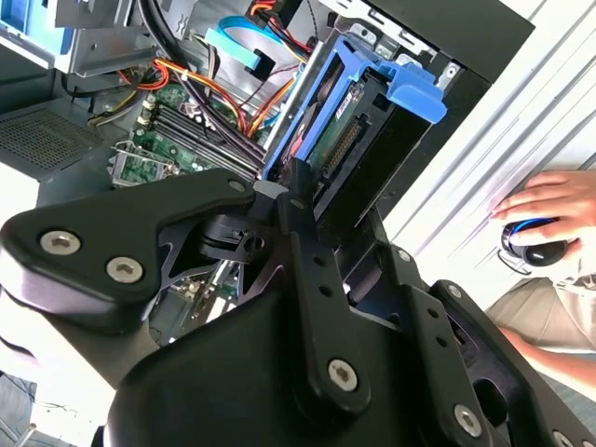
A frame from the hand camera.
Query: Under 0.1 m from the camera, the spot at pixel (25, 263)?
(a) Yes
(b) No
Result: a
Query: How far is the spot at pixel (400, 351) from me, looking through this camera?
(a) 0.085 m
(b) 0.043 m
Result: a
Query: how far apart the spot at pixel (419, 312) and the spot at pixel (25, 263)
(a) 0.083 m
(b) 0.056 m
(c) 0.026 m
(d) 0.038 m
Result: a
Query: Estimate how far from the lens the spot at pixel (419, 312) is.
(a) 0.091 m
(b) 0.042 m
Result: a
